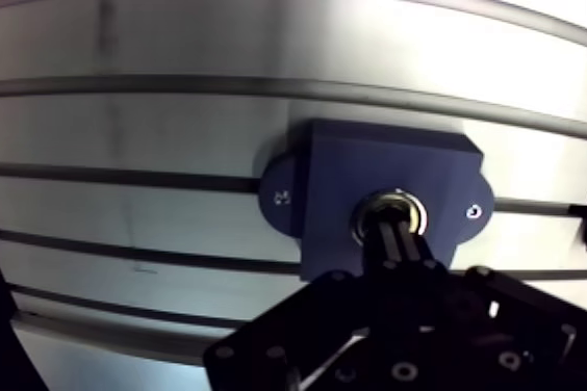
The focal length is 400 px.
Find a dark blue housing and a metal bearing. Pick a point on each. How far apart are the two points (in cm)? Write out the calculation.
Dark blue housing: pixel (402, 166), depth ≈ 16.5 cm
Metal bearing: pixel (389, 196), depth ≈ 17.0 cm
Offset across the image ≈ 1.3 cm
Depth offset = 17.0 - 16.5 = 0.5 cm
Total distance = sqrt(offset across the image^2 + depth offset^2) = sqrt(1.3^2 + 0.5^2) = 1.4 cm
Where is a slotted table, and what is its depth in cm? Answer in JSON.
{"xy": [194, 48], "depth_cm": 16.0}
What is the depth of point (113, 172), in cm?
19.6
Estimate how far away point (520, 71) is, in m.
0.167
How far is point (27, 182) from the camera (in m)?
0.190
